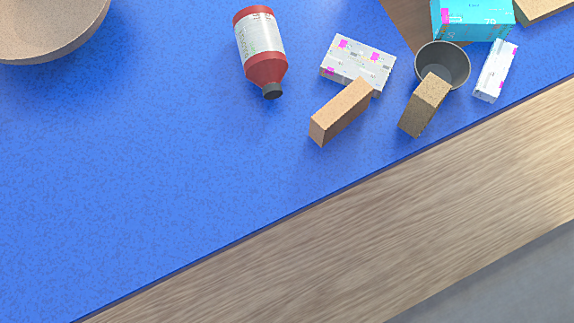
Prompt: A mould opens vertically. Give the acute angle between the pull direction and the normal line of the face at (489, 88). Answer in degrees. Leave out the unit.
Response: 1

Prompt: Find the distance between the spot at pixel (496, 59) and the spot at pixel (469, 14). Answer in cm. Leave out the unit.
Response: 8.3

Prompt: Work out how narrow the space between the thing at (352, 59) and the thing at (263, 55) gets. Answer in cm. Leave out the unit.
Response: 5.0

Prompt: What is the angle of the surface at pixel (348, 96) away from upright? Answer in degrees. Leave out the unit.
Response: 90

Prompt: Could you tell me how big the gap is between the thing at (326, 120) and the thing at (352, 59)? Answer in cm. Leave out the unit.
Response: 1.1

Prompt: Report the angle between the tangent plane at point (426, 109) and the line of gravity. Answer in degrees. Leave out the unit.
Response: 0

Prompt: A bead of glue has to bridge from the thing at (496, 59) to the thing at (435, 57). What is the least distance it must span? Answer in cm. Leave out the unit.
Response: 2.3

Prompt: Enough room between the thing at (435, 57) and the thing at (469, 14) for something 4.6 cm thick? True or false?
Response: false

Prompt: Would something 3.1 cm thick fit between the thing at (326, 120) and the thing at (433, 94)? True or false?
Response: true

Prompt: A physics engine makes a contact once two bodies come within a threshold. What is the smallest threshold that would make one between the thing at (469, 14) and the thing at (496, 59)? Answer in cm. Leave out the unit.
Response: 0.5

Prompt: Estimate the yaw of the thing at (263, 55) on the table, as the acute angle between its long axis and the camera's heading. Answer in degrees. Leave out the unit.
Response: 15

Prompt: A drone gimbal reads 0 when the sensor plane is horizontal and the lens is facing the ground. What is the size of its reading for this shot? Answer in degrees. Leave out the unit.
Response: 20

